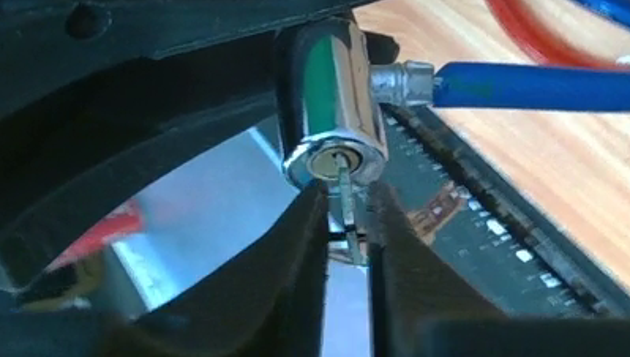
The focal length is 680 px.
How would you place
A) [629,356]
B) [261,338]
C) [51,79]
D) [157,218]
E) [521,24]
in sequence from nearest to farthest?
[629,356]
[261,338]
[51,79]
[521,24]
[157,218]

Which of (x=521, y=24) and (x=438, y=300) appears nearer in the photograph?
(x=438, y=300)

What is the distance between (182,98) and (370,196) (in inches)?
2.58

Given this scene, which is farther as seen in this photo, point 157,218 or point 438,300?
point 157,218

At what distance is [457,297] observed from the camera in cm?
8.3

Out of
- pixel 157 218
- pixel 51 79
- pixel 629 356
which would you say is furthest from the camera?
pixel 157 218

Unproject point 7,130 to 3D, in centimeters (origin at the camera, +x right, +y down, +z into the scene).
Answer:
(-7.3, -1.2, 17.0)

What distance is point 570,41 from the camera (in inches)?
12.17

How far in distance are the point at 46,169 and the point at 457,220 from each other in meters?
0.290

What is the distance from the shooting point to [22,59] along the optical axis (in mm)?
144

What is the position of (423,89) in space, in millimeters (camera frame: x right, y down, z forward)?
(28, -23, 168)

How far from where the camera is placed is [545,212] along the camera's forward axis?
356 millimetres

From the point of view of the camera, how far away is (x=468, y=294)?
85 millimetres

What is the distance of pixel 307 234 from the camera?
0.378 feet

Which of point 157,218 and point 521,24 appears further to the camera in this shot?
point 157,218

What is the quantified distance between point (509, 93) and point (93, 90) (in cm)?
11.3

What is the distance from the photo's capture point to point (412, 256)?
99mm

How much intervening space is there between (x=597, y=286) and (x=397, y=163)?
0.149 meters

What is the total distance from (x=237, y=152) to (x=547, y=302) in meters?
0.331

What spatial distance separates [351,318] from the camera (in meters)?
0.550

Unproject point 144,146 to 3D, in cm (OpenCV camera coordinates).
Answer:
(-4.3, -0.9, 17.9)

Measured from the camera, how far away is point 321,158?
0.151m

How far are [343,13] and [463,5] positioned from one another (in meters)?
0.203
